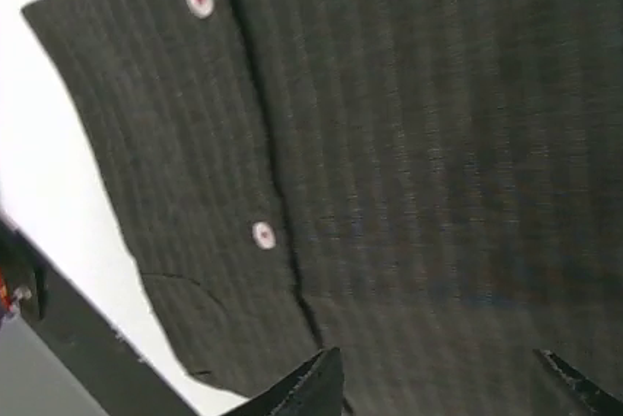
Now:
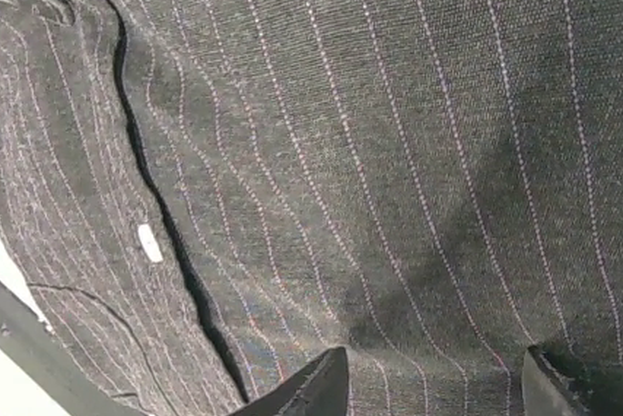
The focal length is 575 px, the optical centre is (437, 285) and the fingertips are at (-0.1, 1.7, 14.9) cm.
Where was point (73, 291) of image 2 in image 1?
[182, 278]
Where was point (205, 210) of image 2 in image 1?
[316, 200]
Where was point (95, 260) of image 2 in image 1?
[209, 251]
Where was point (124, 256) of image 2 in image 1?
[231, 247]
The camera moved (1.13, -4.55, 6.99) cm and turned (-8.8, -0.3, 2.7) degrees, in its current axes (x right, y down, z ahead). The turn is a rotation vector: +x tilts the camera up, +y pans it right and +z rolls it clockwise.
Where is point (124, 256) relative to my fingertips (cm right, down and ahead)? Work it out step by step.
Same point in image 1: (231, 247)
Lens distortion: small
With the camera's turn undone = (231, 247) rotated by (8.8, 0.3, -2.7) degrees = (226, 167)
Parallax in x = 226 − 124 = 102 px
Pixels from centre = 226 − 437 = -211 px
Depth = (focal length × move right − pixels from centre × move ahead) ÷ parallax = (575 × 1.13 − (-211) × 6.99) ÷ 102 = (649.75 − (-1474.89)) ÷ 102 = 2124.64 ÷ 102 = 20.8 cm
Right of the camera = (x − centre x) × depth ÷ focal length = (124 − 437) × 20.8 ÷ 575 = -11.3 cm
Down from the camera = (y − centre y) × depth ÷ focal length = (256 − 285) × 20.8 ÷ 575 = -1.0 cm
Offset = (right, down, depth) − fingertips = (-11.3, -1.0, 20.8) − (-0.1, 1.7, 14.9) = (-11.2, -2.7, 5.9) cm
If I closed now, would that point be between the fingertips? no
